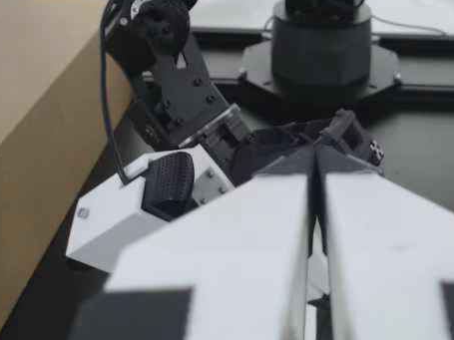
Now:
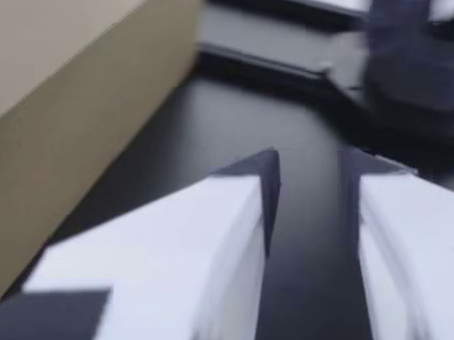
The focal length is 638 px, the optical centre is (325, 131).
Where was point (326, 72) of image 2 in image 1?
[243, 76]
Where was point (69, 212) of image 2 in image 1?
[67, 212]
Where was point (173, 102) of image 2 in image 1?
[125, 123]
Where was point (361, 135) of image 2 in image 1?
[281, 116]
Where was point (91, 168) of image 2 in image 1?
[76, 176]
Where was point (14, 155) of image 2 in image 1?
[27, 159]
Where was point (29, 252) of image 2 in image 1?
[47, 241]
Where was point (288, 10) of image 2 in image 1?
[201, 39]
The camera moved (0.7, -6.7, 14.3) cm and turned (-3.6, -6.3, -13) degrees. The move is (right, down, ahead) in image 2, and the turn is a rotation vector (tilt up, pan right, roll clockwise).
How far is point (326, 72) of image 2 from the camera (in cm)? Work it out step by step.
Match in image 1: (243, 76)
Lens distortion: small
Without the rotation = (243, 76) rotated by (3.6, 6.3, 13) degrees = (332, 27)
Disparity in y = 27 − 72 = -45 px
Pixels from centre = 27 − 131 = -104 px
Depth = (focal length × move down − pixels from centre × move ahead) / disparity = (638 × (-6.7) − (-104) × 14.3) / (-45) = (-4274.6 − (-1487.2)) / (-45) = -2787.4 / (-45) = 61.9 cm
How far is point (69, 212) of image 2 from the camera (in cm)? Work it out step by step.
Match in image 1: (67, 212)
Lens distortion: small
Without the rotation = (67, 212) rotated by (3.6, 6.3, 13) degrees = (139, 120)
Disparity in y = 120 − 212 = -92 px
Pixels from centre = 120 − 131 = -11 px
Depth = (focal length × move down − pixels from centre × move ahead) / disparity = (638 × (-6.7) − (-11) × 14.3) / (-92) = (-4274.6 − (-157.3)) / (-92) = -4117.3 / (-92) = 44.8 cm
